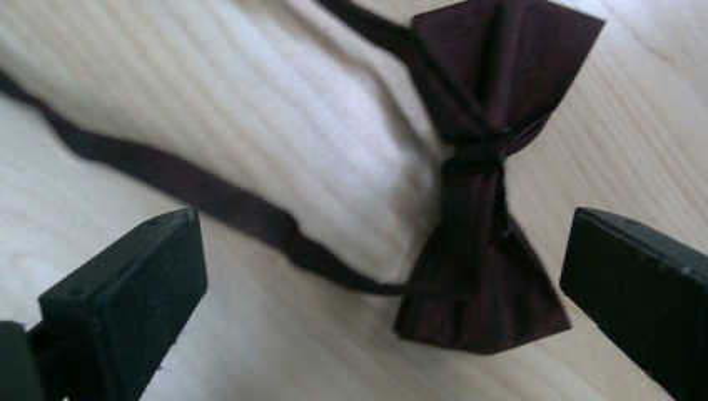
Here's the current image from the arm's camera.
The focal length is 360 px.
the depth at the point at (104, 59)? 11.0 cm
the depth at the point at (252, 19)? 11.7 cm
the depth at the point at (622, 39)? 14.3 cm
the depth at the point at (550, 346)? 14.7 cm
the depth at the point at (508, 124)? 10.8 cm
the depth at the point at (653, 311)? 6.8 cm
